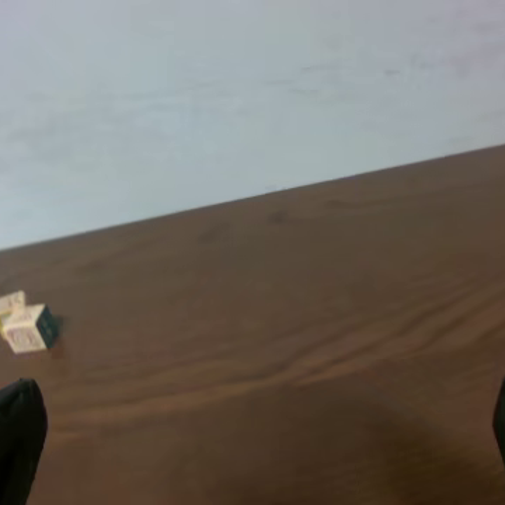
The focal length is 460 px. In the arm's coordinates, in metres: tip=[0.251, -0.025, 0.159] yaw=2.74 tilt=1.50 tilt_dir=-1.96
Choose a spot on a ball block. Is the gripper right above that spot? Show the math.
Ball block: at (30, 327)
Going straight down, the gripper lands: below the image
Error right in the image ≈ -0.228 m
Error up in the image ≈ 0.245 m
Image right, in the arm's axes = (cos(yaw), sin(yaw)) = (cos(2.74), sin(2.74)) = (-0.920, 0.391)
Image up, in the arm's axes = (-sin(yaw), cos(yaw)) = (-0.391, -0.920)
Move = error right × image right + error up × image up = -0.228 × (-0.920, 0.391) + 0.245 × (-0.391, -0.920) = (0.114, -0.315) m
Target = tip + move = (0.251, -0.025) + (0.114, -0.315) = (0.365, -0.340) m
Length of the move = √(0.114² + (-0.315)²) = 0.335 m
Lined up (within 0.02 m)? 0.335 ≥ 0.02, so no
